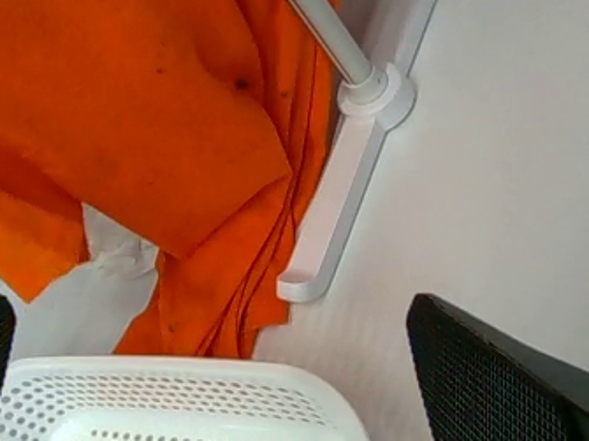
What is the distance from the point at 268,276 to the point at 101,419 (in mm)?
184

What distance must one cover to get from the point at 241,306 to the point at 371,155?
0.512 ft

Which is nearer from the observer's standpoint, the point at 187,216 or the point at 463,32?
the point at 187,216

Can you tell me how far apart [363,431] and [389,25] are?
36.7 centimetres

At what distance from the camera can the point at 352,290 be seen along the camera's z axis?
0.515 metres

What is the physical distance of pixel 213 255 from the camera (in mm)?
547

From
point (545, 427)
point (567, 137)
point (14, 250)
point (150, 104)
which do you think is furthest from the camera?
point (567, 137)

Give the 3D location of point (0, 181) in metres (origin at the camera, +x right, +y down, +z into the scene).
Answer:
(-0.172, -0.023, 0.387)

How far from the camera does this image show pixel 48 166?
1.353 ft

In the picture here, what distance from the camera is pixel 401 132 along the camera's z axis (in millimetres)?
561

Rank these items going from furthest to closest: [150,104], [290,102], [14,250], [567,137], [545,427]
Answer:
[290,102]
[567,137]
[150,104]
[14,250]
[545,427]

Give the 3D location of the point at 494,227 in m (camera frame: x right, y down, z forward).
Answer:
(0.136, 0.005, 0.489)

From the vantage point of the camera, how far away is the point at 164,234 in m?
0.507

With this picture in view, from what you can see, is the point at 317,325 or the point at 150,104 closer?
the point at 150,104

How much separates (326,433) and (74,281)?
12.43 inches

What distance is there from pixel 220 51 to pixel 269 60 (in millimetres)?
54

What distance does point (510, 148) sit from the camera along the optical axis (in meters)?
0.513

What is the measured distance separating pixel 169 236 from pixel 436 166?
20.8cm

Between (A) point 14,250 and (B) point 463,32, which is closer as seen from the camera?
(A) point 14,250

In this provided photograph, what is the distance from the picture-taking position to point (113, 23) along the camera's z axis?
1.317 ft

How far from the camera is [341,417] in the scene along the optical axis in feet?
1.275

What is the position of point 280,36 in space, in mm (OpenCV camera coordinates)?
(-11, -138, 517)

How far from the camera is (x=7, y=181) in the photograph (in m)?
0.392
